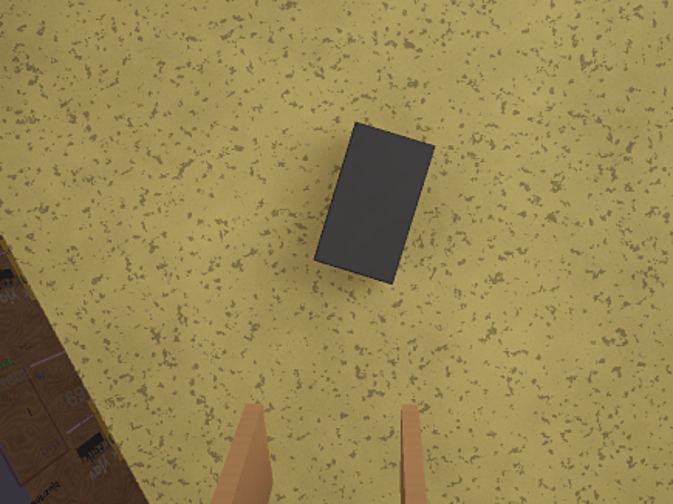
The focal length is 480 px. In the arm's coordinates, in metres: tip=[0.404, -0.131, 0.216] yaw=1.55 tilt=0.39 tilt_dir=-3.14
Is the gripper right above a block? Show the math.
Block: at (373, 203)
Spot straight below the gripper: (364, 315)
Gap right in the image ≈ 0.005 m
Gap up in the image ≈ 0.049 m
Image right, in the arm's axes = (cos(yaw), sin(yaw)) = (cos(1.55), sin(1.55)) = (0.021, 1.000)
Image up, in the arm's axes = (-sin(yaw), cos(yaw)) = (-1.000, 0.021)
Move = gap right × image right + gap up × image up = 0.005 × (0.021, 1.000) + 0.049 × (-1.000, 0.021) = (-0.049, 0.006) m
Goal = tip + move = (0.404, -0.131) + (-0.049, 0.006) = (0.355, -0.125) m
Length of the move = √((-0.049)² + 0.006²) = 0.049 m
Lined up (within 0.02 m)? 0.049 ≥ 0.02, so no
